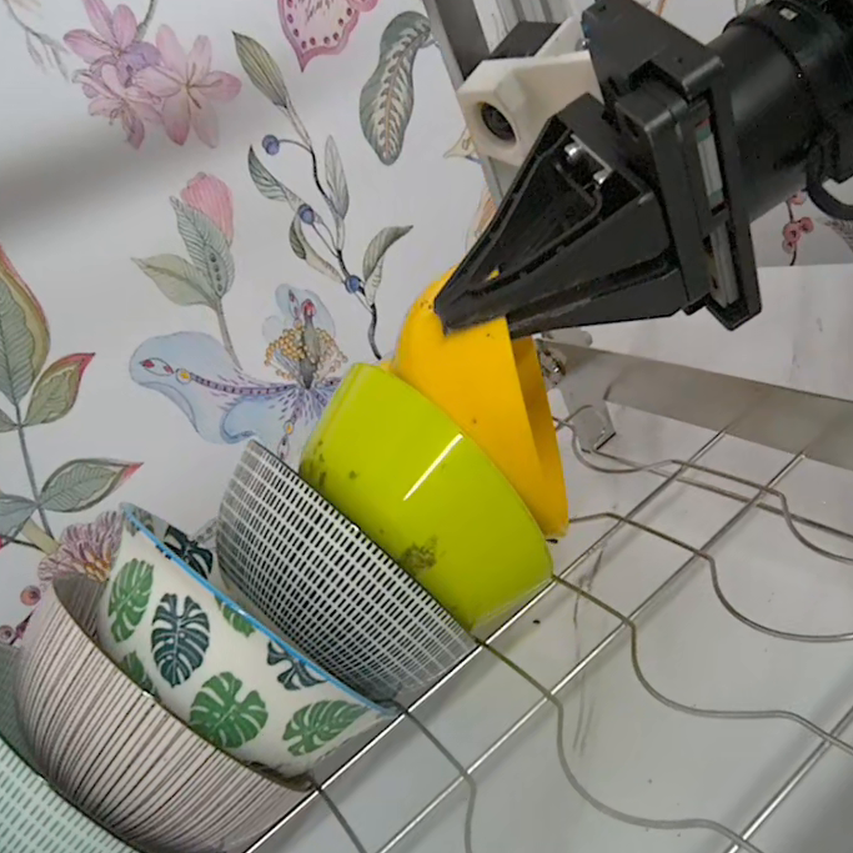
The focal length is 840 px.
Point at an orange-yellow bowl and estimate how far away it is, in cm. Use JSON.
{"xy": [501, 410], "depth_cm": 30.6}
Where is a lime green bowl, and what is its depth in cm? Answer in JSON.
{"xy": [422, 500], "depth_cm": 29.9}
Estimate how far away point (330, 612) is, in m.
0.298
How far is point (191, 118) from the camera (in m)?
0.524
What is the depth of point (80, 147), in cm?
48.5
